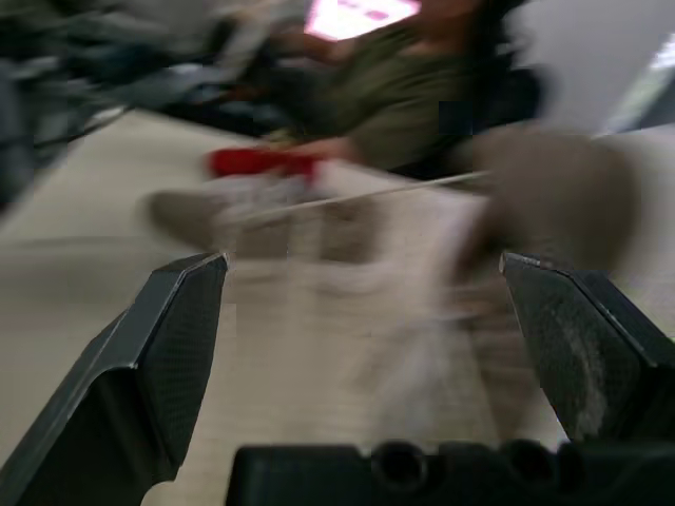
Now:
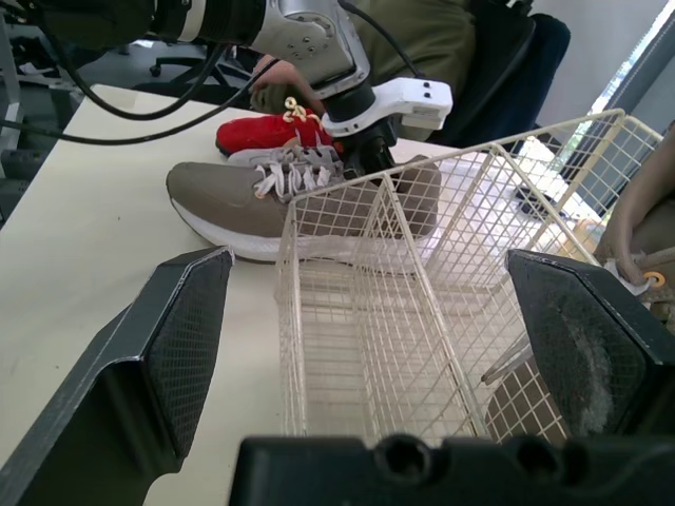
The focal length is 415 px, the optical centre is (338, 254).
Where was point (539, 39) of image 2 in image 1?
[519, 91]
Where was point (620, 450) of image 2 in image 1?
on the gripper
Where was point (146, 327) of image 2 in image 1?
on the gripper
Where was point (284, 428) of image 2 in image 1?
hidden
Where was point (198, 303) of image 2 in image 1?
on the gripper
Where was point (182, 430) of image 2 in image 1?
on the gripper
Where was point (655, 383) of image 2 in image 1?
on the gripper
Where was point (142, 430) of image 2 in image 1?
on the gripper
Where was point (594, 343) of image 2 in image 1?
on the gripper
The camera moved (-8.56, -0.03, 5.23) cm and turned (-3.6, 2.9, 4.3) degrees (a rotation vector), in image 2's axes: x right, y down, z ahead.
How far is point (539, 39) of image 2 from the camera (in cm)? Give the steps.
In image 1: (519, 91)
Lens distortion: small
Without the rotation = (519, 91) rotated by (3.6, -2.9, -4.3) degrees = (485, 51)
Disparity in x = 485 - 539 = -54 px
Pixels from centre = 485 - 338 = 147 px
Depth = (focal length * move right - pixels from centre * move ahead) / disparity = (415 * (-8.56) - 147 * 5.23) / (-54) = (-3552.4 - 768.81) / (-54) = -4321.21 / (-54) = 80.0 cm
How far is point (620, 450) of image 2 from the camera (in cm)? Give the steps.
In image 1: it moves with the camera, so can't triangulate
Depth: about 4.5 cm
